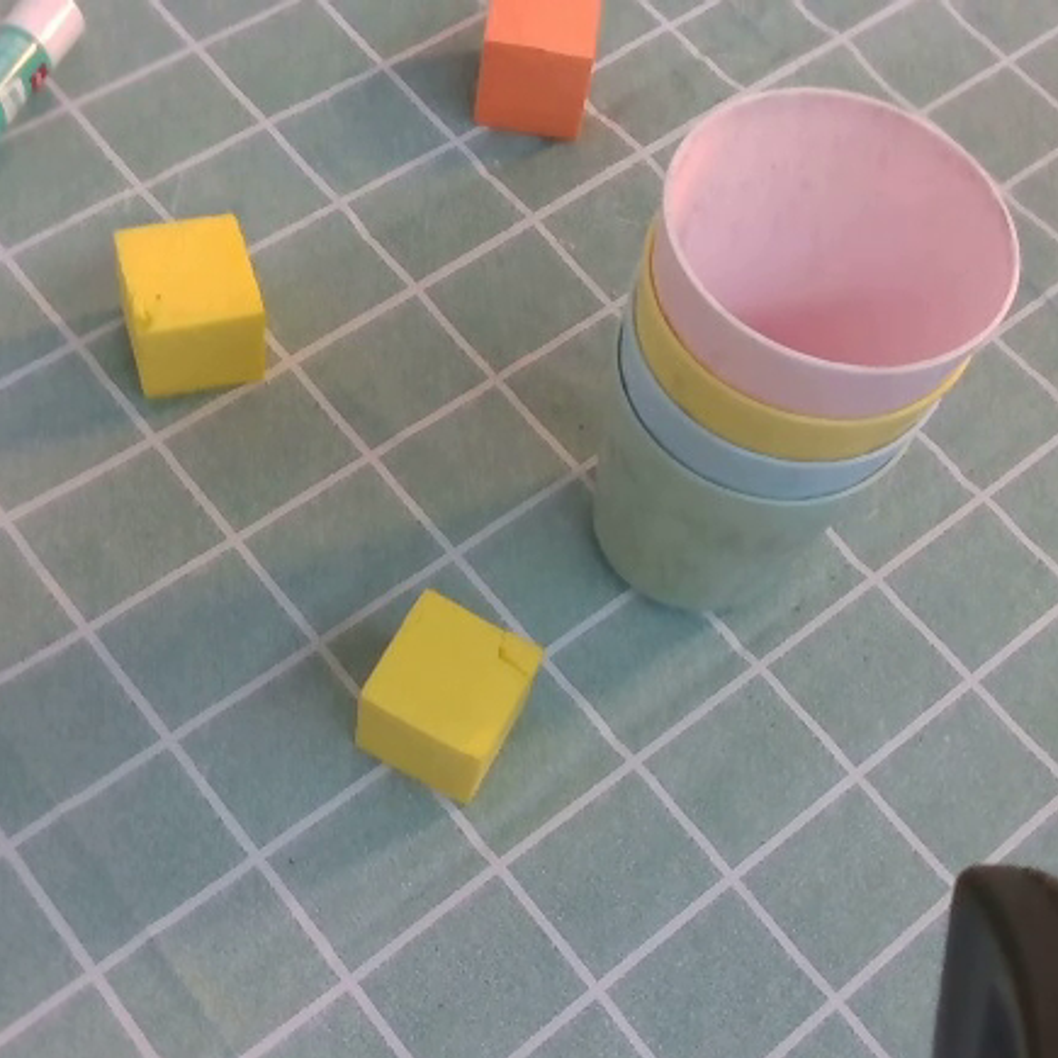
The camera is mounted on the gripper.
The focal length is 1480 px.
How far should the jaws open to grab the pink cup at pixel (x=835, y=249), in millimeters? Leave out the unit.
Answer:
77
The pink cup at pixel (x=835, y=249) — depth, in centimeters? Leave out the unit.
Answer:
35.9
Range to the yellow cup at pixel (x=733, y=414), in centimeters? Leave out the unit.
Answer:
32.8
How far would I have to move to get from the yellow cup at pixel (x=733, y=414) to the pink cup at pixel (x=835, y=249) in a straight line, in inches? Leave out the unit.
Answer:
2.4
